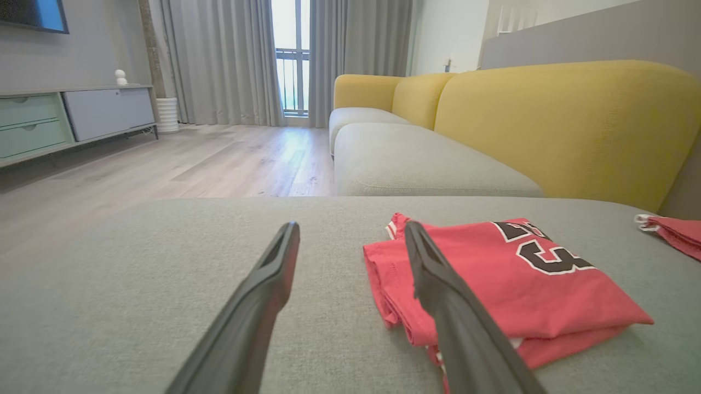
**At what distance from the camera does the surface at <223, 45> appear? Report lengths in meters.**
3.24

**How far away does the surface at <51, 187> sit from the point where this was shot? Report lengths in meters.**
1.40

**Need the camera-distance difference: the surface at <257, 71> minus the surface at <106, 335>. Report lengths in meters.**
3.20

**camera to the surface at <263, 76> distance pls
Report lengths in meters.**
3.43

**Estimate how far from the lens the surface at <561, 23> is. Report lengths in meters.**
1.08

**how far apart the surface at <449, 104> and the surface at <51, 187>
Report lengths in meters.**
2.26

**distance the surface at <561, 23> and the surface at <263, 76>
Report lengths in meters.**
3.24

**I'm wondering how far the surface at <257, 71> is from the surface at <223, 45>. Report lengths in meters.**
0.48

